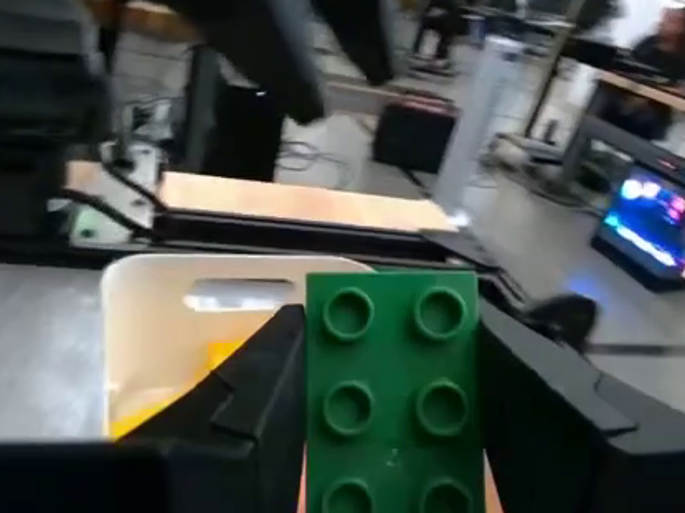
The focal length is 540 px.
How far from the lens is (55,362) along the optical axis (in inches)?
11.31

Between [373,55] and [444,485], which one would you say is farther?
[373,55]

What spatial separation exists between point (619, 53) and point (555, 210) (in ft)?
3.586

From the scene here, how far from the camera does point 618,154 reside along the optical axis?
3.483 m

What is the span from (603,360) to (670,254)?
1.046m

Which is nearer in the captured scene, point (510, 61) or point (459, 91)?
point (510, 61)

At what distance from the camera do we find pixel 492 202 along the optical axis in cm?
325.2

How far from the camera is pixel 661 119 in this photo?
3.215m

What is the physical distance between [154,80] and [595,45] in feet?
9.133

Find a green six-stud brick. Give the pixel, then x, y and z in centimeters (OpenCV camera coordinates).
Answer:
(390, 391), at (0.8, 2.4, 9.6)

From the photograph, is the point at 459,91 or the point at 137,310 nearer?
the point at 137,310

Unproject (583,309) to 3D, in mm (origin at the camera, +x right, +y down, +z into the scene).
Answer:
(189, 41, 430)

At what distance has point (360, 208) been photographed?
55.4 cm

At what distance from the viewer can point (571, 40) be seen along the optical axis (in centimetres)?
356.4

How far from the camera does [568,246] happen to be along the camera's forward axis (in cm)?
293.2

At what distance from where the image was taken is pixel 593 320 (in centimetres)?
43.7

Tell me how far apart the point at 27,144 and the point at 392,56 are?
0.256m

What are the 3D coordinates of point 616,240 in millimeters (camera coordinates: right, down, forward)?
(1481, -91, 2950)
